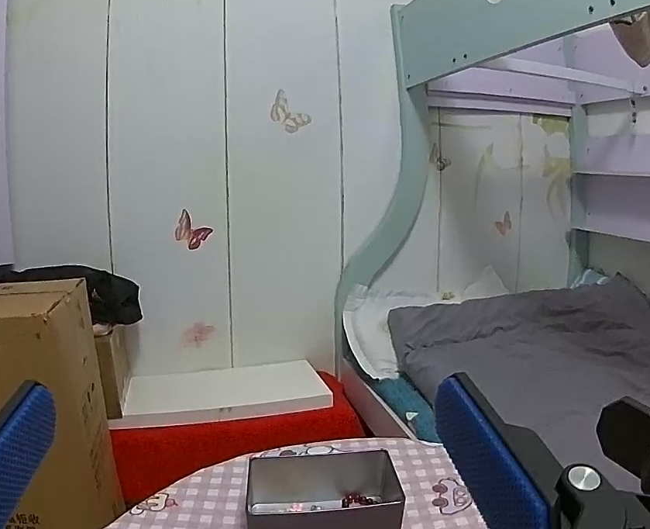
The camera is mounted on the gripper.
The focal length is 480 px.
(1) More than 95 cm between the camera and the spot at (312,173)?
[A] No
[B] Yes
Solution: B
